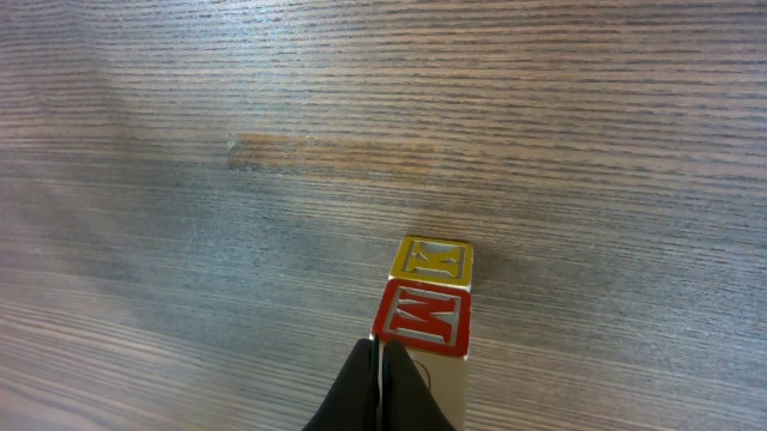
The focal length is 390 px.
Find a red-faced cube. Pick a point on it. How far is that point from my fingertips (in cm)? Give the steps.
Where the fingertips would meet: pixel (379, 357), depth ~ 9.5 cm
Red-faced cube: pixel (424, 310), depth ~ 12.3 cm
Ahead = object depth - fingertip depth = 12.3 - 9.5 = 2.8 cm
Right of the fingertips ~ 1.4 cm
Down from the fingertips ~ -0.4 cm
Straight-line distance = sqrt(ahead**2 + right**2 + down**2) = sqrt(2.8**2 + 1.4**2 + (-0.4)**2) = 3.2 cm
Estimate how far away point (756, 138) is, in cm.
12.1
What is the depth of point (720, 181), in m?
0.129
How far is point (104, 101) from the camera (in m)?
0.177
